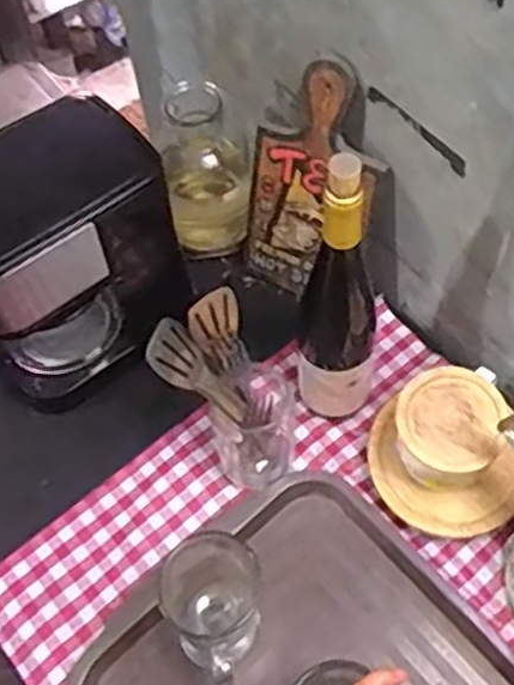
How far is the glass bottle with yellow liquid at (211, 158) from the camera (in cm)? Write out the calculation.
Opposite edges: (190, 81), (222, 255)
Physical size: about 19.6 cm
Size in pixels = sqrt((222 - 190)^2 + (255 - 81)^2) = 177 px
Focal length: about 830 px
Depth = focal length * physical size / size in pixels = 830 * 19.6 / 177 = 91.9 cm
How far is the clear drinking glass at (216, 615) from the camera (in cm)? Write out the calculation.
Opposite edges: (214, 530), (214, 680)
Physical size: about 12.2 cm
Size in pixels = 680 - 530 = 150 px
Depth = focal length * physical size / size in pixels = 830 * 12.2 / 150 = 67.5 cm
